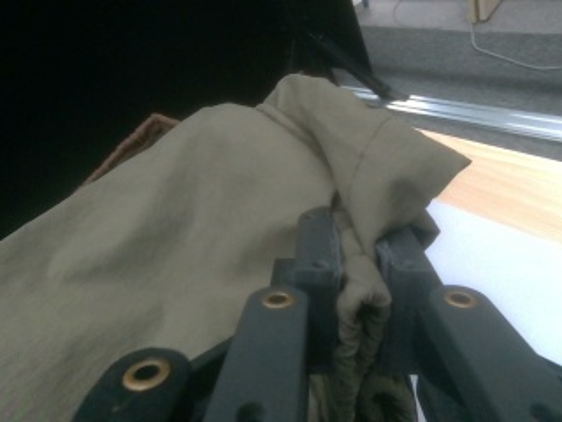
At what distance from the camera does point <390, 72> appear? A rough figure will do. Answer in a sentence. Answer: The camera is separated from point <390, 72> by 1573 millimetres.
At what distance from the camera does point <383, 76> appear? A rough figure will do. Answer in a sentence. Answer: The camera is separated from point <383, 76> by 1578 millimetres.
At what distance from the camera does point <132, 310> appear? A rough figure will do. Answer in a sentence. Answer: The camera is separated from point <132, 310> by 168 millimetres.
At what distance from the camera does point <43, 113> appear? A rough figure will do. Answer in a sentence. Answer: The camera is separated from point <43, 113> by 1009 millimetres.
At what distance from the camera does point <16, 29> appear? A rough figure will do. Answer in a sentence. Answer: The camera is separated from point <16, 29> by 921 millimetres.
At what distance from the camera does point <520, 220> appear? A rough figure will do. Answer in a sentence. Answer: The camera is separated from point <520, 220> by 338 millimetres.
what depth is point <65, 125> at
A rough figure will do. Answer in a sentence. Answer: The range from the camera to point <65, 125> is 1054 millimetres.
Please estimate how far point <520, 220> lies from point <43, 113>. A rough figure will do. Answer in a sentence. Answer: Measured in 3D, the distance from point <520, 220> to point <43, 113> is 1090 millimetres.
